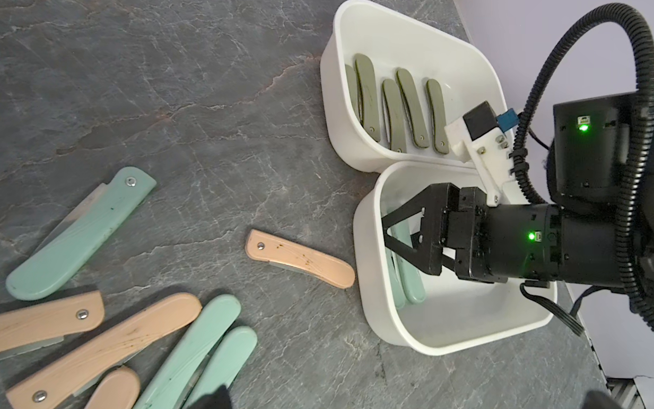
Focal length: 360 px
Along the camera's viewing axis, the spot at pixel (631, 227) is 165 millimeters out.
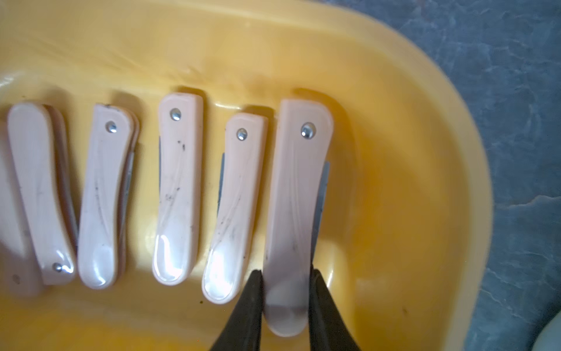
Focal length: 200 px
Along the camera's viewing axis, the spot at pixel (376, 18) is 103 millimeters out.
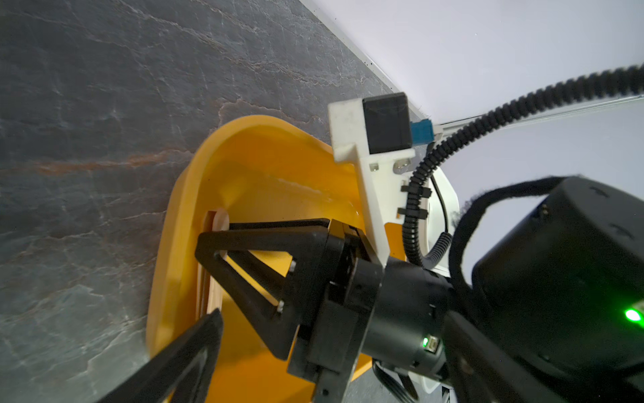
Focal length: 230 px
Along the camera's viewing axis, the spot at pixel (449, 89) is 494 millimeters out.
